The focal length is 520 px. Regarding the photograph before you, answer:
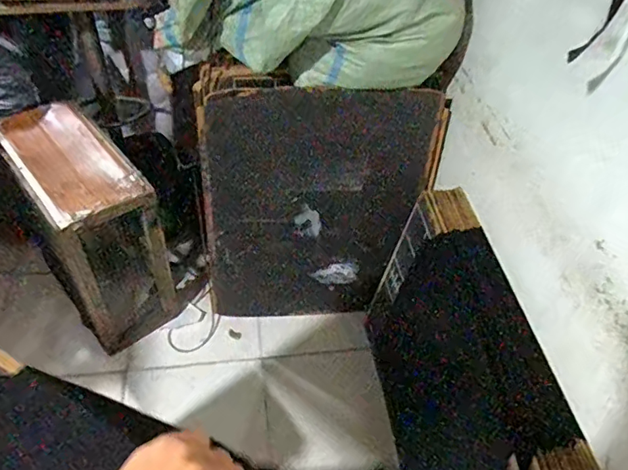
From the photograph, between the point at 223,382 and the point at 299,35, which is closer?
the point at 299,35

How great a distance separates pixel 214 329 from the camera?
1.646 meters

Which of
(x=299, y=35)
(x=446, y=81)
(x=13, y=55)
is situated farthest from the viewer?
(x=13, y=55)

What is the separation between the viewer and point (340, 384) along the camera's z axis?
1.635 metres

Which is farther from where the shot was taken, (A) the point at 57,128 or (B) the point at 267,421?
(B) the point at 267,421

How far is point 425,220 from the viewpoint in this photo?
130.8 centimetres

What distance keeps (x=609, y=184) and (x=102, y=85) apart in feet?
5.492

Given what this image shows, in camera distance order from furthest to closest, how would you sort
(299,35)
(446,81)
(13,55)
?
(13,55) → (446,81) → (299,35)

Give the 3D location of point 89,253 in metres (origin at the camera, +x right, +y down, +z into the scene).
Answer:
(-0.657, 0.055, 1.517)

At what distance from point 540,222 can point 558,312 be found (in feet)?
0.581

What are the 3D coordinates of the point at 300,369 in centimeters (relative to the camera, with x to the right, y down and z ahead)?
(-4.2, 43.1, 165.6)

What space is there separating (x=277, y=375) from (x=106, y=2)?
126.2cm

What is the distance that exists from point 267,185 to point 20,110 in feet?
2.684

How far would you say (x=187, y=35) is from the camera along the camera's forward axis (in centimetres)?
114.3

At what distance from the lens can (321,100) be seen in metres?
1.331

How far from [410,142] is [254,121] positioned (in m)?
0.439

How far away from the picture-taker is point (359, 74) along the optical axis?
122.4cm

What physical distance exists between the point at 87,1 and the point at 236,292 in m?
0.999

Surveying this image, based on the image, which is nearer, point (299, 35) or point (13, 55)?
point (299, 35)

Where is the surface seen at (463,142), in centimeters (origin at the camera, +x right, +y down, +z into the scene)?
(37.2, -23.2, 129.5)

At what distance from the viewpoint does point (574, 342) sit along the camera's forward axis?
0.908 m

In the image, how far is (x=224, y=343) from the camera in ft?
5.402

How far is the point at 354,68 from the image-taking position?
3.947 ft
